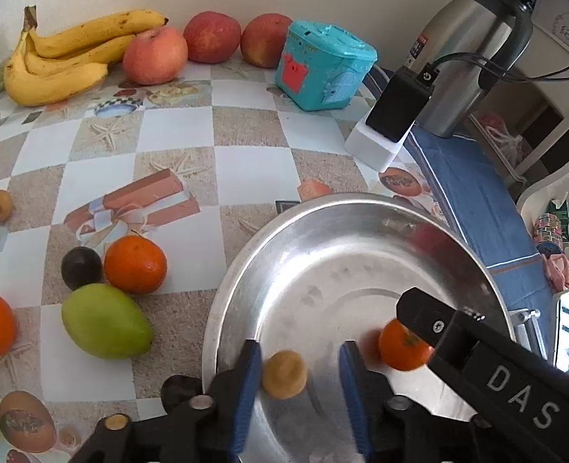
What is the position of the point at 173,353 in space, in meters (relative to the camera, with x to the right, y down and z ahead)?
(-0.065, 0.067, 0.145)

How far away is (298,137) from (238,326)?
0.618 ft

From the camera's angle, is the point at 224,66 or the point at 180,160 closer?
the point at 180,160

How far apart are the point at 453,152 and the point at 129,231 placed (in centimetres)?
40.5

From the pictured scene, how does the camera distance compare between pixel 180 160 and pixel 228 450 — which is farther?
pixel 180 160

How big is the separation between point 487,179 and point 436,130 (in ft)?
0.35

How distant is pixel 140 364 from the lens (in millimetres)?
136

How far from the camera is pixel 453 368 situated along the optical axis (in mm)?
60

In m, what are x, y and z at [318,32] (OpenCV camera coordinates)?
(0.030, -0.201, 0.237)

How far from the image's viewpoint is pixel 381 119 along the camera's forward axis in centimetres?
24.5

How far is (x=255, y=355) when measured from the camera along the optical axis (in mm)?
107

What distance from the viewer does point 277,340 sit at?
0.532 feet

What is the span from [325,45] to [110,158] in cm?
21.1

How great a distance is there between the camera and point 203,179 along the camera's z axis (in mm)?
211

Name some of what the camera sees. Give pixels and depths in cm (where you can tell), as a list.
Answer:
- small brown fruit [0, 205]
- green mango [105, 326]: 11.4 cm
- steel bowl [339, 241]: 20.3 cm
- black adapter [388, 129]: 24.9 cm
- dark fruit [80, 267]: 13.5 cm
- steel kettle [457, 28]

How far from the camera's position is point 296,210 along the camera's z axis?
0.577 feet

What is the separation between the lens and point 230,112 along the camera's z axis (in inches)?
10.35

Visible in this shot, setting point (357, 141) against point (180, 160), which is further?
point (357, 141)
